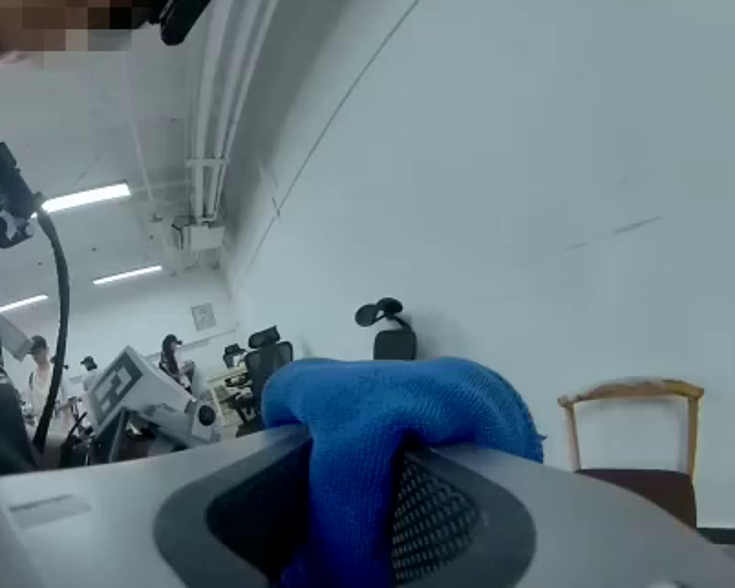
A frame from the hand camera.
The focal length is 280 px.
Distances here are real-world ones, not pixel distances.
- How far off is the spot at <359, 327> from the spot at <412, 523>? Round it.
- Looks like 165 cm.
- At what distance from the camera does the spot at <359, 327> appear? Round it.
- I'd estimate 172 cm.
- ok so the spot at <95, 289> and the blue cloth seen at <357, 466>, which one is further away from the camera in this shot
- the spot at <95, 289>
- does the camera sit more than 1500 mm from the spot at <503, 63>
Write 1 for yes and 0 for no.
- 0
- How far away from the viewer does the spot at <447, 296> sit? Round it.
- About 113 cm.
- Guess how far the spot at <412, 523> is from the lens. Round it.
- 8 cm or so.
